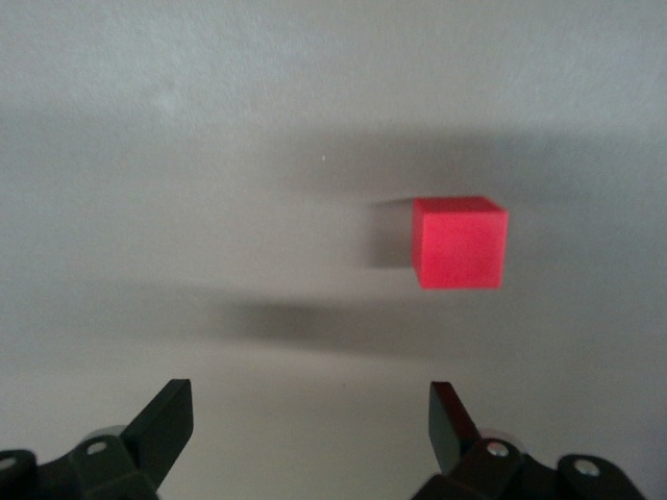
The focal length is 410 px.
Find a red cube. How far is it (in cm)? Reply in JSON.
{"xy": [460, 233], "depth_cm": 15.1}
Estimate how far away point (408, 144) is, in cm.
17.0
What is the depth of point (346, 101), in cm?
16.6
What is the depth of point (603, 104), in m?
0.166
